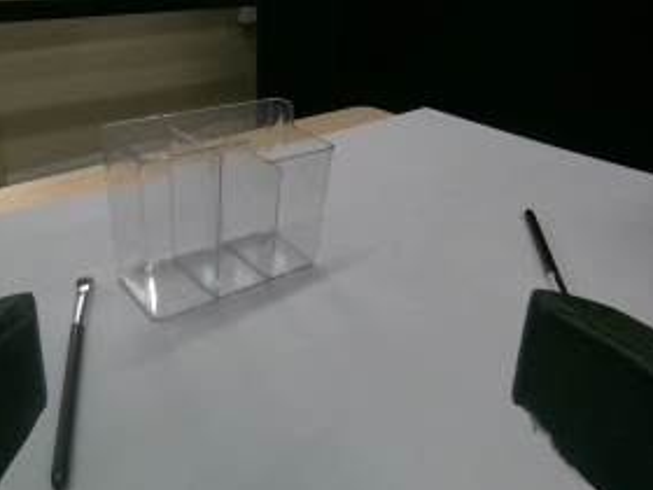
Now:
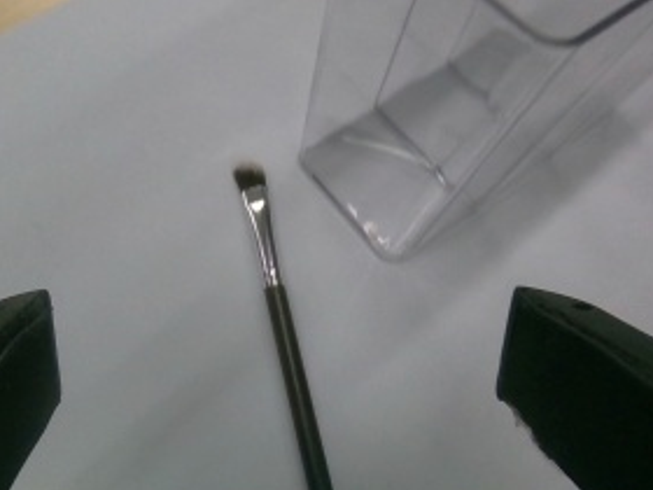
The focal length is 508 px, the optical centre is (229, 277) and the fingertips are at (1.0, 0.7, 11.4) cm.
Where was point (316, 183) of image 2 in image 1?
[124, 288]
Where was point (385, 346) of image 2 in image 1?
[139, 359]
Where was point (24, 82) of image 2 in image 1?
out of view
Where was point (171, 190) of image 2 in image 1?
[35, 287]
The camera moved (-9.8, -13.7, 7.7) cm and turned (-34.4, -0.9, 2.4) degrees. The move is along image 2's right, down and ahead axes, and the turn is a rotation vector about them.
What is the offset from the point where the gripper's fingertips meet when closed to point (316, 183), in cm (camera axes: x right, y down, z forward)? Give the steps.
Same point in image 1: (124, 288)
Lens distortion: small
Corrected for the turn = (124, 288) rotated by (34.4, 0.9, -2.4) degrees = (107, -49)
Shift in y = -49 − 183 = -232 px
Pixels from centre = -49 − 277 = -326 px
Depth = (focal length × move down − pixels from centre × move ahead) ÷ shift = (508 × (-13.7) − (-326) × 7.7) ÷ (-232) = (-6959.6 − (-2510.2)) ÷ (-232) = -4449.4 ÷ (-232) = 19.2 cm
Right of the camera = (x − centre x) × depth ÷ focal length = (316 − 229) × 19.2 ÷ 508 = 3.3 cm
Down from the camera = (y − centre y) × depth ÷ focal length = (183 − 277) × 19.2 ÷ 508 = -3.6 cm
Offset = (right, down, depth) − fingertips = (3.3, -3.6, 19.2) − (1.0, 0.7, 11.4) = (2.3, -4.3, 7.8) cm
Between the fingers? no
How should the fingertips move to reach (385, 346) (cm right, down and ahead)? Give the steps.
Same point in image 1: (139, 359)
Lens distortion: small
Corrected for the turn = (139, 359) rotated by (34.4, 0.9, -2.4) degrees = (137, 42)
Shift in y = 42 − 346 = -304 px
Pixels from centre = 42 − 277 = -235 px
Depth = (focal length × move down − pixels from centre × move ahead) ÷ shift = (508 × (-13.7) − (-235) × 7.7) ÷ (-304) = (-6959.6 − (-1809.5)) ÷ (-304) = -5150.1 ÷ (-304) = 16.9 cm
Right of the camera = (x − centre x) × depth ÷ focal length = (385 − 229) × 16.9 ÷ 508 = 5.2 cm
Down from the camera = (y − centre y) × depth ÷ focal length = (346 − 277) × 16.9 ÷ 508 = 2.3 cm
Offset = (right, down, depth) − fingertips = (5.2, 2.3, 16.9) − (1.0, 0.7, 11.4) = (4.2, 1.6, 5.5) cm
Between the fingers? no
